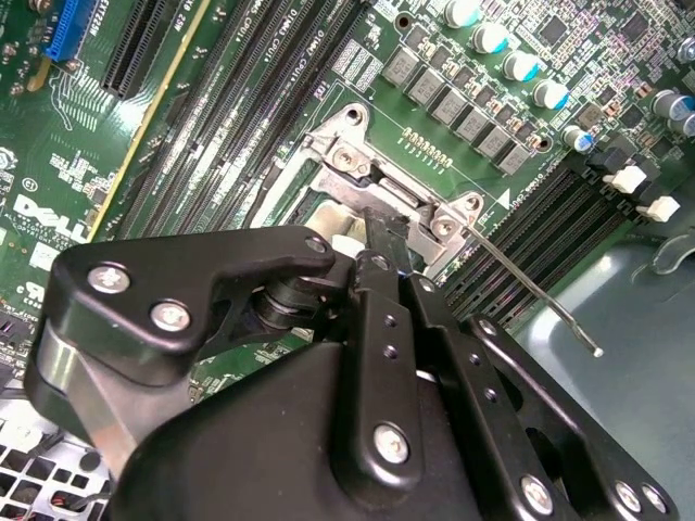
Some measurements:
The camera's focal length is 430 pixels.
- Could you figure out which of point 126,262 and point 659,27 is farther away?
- point 659,27
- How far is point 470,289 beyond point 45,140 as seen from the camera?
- about 0.036 meters
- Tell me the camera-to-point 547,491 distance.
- about 0.068 meters
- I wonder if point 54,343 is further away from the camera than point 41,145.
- no
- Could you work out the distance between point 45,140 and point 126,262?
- about 0.107 meters
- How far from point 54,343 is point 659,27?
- about 0.184 meters
